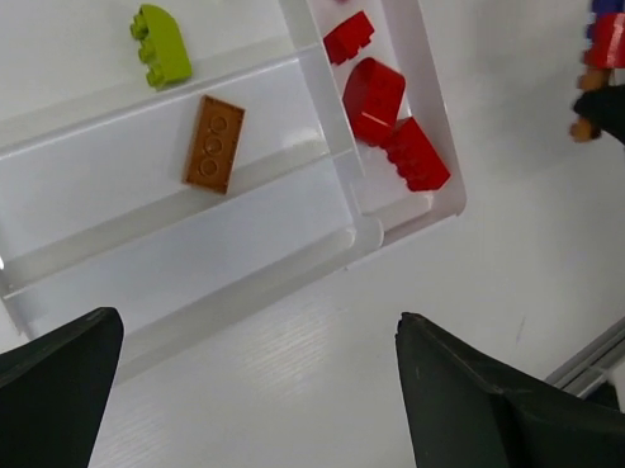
Operator: To bring the lime green brick seen at <164, 52> to the middle of the view, should the viewport pan right or left?
A. left
B. right
Robot: A. left
Operator: Suppose the picture is shown in a mirror. Does the lime green brick seen at <164, 52> then appear on the left?
A. no
B. yes
Robot: A. no
